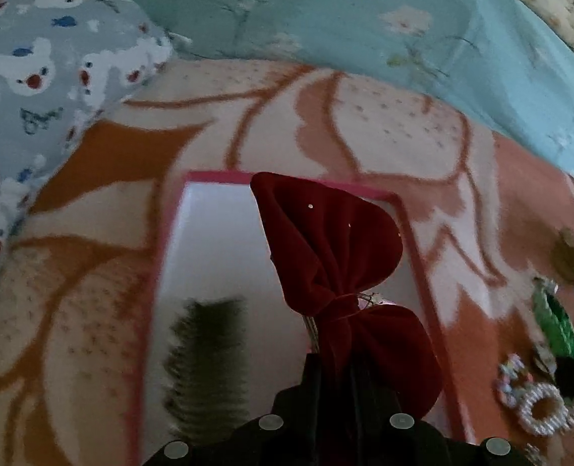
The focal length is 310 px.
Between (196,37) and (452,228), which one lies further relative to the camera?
(196,37)

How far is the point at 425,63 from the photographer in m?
0.401

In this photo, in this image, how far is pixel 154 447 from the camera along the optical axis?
16.5 cm

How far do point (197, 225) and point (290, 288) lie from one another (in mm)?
196

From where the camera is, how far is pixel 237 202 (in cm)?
31.4

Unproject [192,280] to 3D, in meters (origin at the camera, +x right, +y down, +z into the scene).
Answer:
(-0.079, 0.037, 0.252)

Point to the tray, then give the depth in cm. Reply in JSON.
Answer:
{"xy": [174, 241], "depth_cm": 27.6}

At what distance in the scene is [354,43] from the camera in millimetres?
400

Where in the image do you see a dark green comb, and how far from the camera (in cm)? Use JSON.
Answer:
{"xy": [207, 361], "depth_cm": 20.9}

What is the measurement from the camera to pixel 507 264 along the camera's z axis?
28.4 centimetres

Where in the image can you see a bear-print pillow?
(3,89)

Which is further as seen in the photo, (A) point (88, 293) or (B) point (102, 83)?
(B) point (102, 83)

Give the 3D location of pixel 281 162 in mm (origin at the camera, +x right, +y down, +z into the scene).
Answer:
(-7, -82, 362)

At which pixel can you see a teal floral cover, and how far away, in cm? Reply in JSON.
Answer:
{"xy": [381, 14], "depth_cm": 36.1}

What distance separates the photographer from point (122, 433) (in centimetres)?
17.0

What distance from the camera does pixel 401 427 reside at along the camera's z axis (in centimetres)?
6.3

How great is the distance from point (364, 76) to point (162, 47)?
32.4 cm

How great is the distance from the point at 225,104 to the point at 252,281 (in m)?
0.269

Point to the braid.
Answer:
(555, 321)

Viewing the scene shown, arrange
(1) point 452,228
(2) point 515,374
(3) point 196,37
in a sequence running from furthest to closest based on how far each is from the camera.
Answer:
(3) point 196,37
(1) point 452,228
(2) point 515,374

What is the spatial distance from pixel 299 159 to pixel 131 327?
25.5cm

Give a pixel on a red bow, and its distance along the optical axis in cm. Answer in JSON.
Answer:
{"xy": [341, 271], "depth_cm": 11.7}

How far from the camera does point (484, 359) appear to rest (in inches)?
8.50
